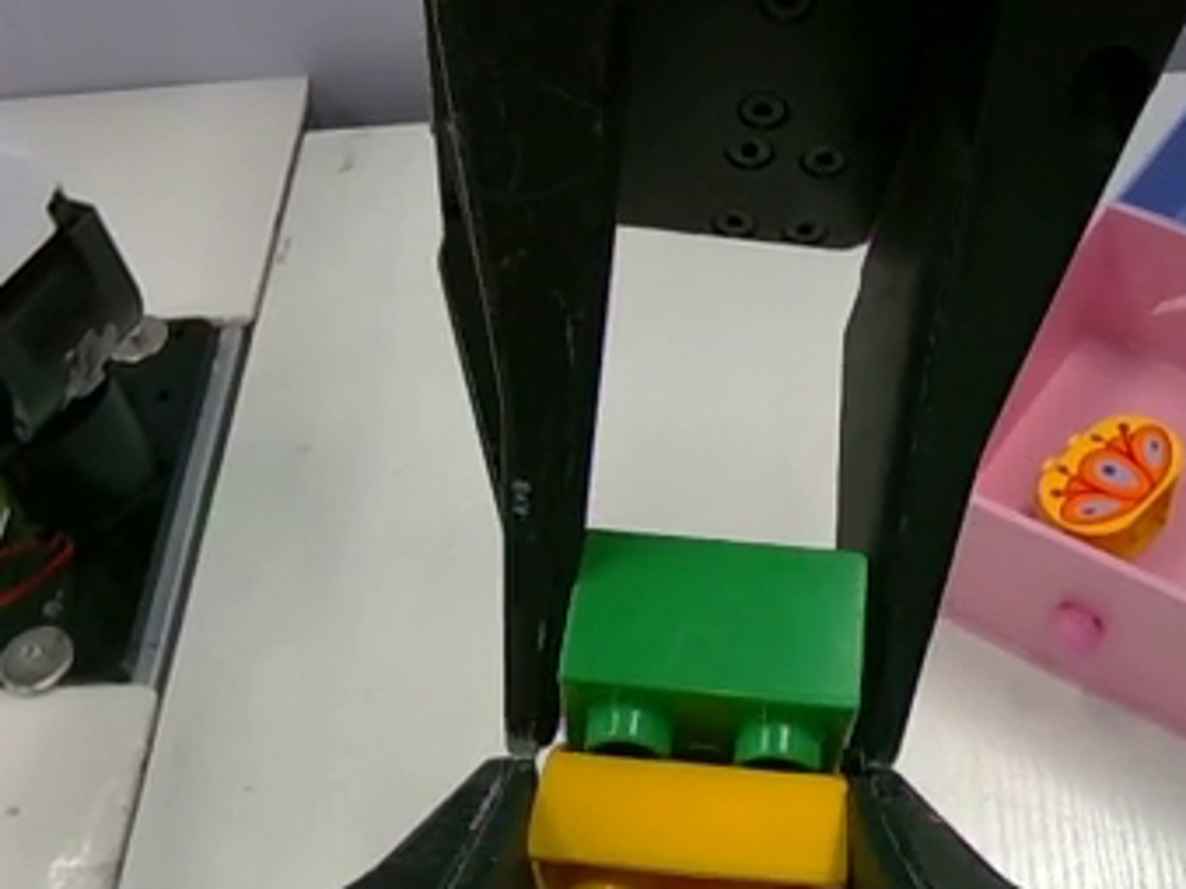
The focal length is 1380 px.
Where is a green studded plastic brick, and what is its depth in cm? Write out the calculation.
Location: (711, 649)
Endpoints: (566, 637), (859, 663)
Size in pixels = sqrt((859 - 566)^2 + (663 - 637)^2) = 294 px
True size: about 3.1 cm
Depth = focal length * true size / size in pixels = 1380 * 3.1 / 294 = 14.6 cm
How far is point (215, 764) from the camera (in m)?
0.513
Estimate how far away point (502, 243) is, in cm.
13.6
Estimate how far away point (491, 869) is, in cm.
11.2
